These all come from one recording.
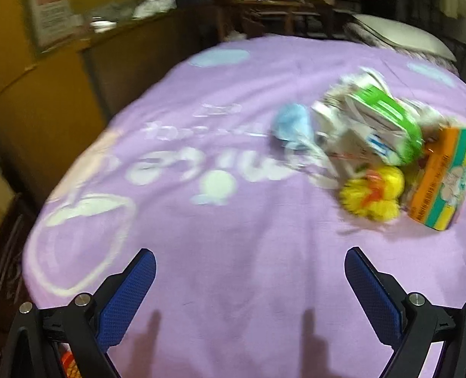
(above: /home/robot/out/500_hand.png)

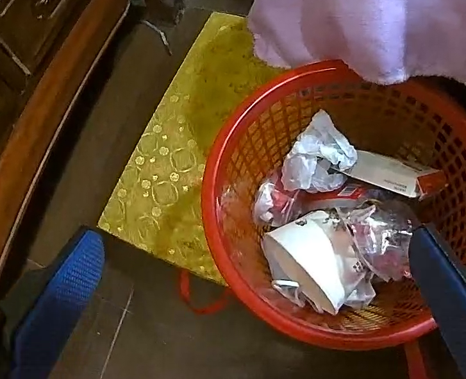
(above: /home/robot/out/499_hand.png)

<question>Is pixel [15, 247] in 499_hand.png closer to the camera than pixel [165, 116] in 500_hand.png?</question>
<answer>no</answer>
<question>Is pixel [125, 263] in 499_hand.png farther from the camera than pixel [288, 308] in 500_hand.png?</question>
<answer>yes</answer>
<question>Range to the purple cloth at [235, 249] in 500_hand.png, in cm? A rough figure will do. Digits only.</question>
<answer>18</answer>
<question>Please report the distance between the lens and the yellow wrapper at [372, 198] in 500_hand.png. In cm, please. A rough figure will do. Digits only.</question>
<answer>16</answer>
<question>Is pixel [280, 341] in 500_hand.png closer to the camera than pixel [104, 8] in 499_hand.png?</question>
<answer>yes</answer>
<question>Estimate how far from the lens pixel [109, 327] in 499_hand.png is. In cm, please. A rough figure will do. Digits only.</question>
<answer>58</answer>
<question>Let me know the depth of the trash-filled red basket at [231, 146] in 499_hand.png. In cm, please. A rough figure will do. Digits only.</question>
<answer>28</answer>
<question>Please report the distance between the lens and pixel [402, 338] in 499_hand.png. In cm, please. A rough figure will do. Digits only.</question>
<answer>21</answer>
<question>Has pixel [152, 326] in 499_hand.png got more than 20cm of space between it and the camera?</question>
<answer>yes</answer>
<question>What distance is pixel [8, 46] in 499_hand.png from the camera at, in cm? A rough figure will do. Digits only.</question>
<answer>38</answer>
